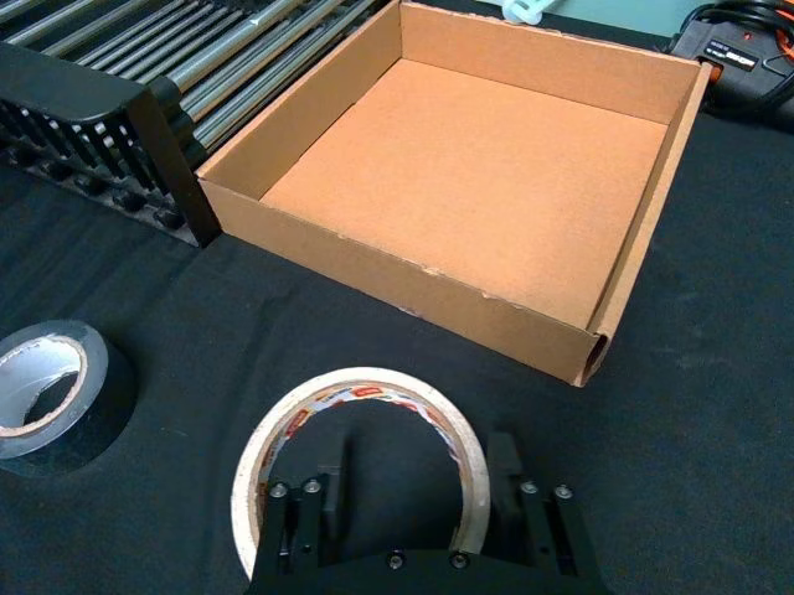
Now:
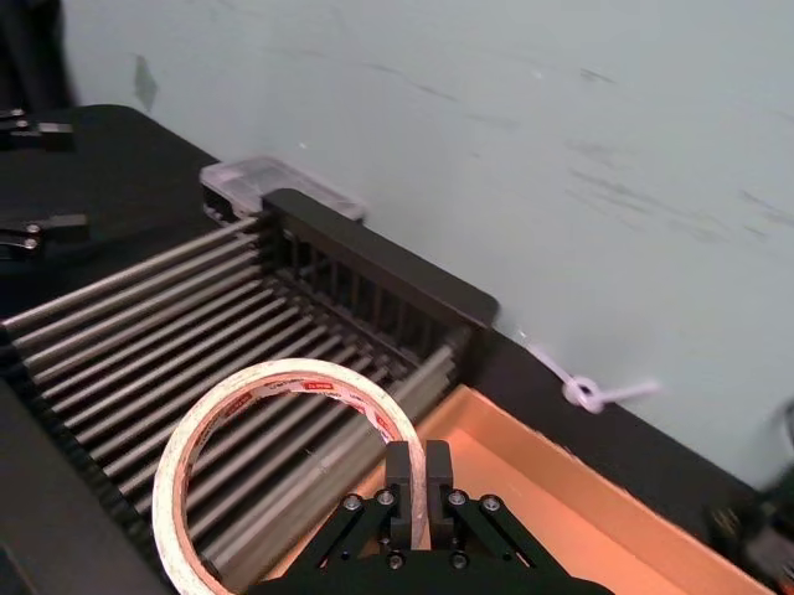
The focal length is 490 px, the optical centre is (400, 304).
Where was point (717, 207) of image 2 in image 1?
out of view
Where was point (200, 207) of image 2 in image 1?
out of view
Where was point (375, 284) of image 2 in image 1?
out of view
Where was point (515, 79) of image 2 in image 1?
out of view
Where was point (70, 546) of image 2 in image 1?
[35, 79]
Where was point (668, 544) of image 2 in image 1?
[601, 66]
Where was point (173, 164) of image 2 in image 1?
out of view
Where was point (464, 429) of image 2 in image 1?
[408, 56]
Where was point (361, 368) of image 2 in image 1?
[299, 35]
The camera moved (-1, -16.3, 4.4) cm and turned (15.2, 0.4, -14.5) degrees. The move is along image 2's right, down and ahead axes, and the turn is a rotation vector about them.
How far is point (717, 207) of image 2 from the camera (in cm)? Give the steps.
Same point in image 1: out of view, so can't triangulate
Depth ~ 27.7 cm
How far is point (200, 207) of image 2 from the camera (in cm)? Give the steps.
Same point in image 1: out of view, so can't triangulate
Depth ~ 53.8 cm
